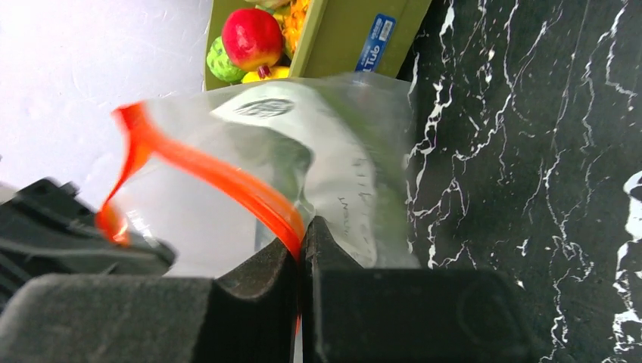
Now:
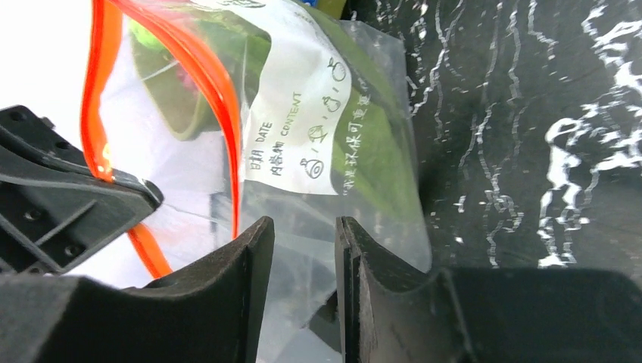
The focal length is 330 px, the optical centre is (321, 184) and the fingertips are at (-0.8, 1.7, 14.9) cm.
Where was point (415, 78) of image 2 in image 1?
[479, 119]
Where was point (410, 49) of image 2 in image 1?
[475, 91]
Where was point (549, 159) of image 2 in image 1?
[627, 210]
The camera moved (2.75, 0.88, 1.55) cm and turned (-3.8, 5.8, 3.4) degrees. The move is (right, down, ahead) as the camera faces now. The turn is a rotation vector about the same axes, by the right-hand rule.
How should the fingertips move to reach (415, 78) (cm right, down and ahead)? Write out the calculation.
Match in image 1: (479, 119)
Lens distortion: small, but there's too little parallax to triangulate reliably
Depth ≈ 32.0 cm
Right of the camera = (x - centre x) * depth / focal length = (415 - 321) * 32.0 / 330 = 9.1 cm
Down from the camera = (y - centre y) * depth / focal length = (78 - 184) * 32.0 / 330 = -10.3 cm
Offset = (right, down, depth) - fingertips = (9.1, -10.3, 32.0) - (-0.8, 1.7, 14.9) = (9.9, -12.0, 17.1) cm
Between the fingers? no
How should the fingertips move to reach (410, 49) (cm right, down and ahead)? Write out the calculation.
Match in image 1: (475, 91)
Lens distortion: small
Without the rotation = (475, 91) rotated by (3.8, -5.8, -3.4) degrees = (433, 63)
Disparity in x = 433 - 410 = 23 px
Pixels from centre = 433 - 321 = 112 px
Depth = (focal length * move right - pixels from centre * move ahead) / disparity = (330 * 2.75 - 112 * 1.55) / 23 = (907.5 - 173.6) / 23 = 733.9 / 23 = 31.9 cm
Right of the camera ≈ 8.7 cm
Down from the camera ≈ -13.2 cm
Offset = (right, down, depth) - fingertips = (8.7, -13.2, 31.9) - (-0.8, 1.7, 14.9) = (9.5, -14.9, 17.0) cm
Between the fingers? no
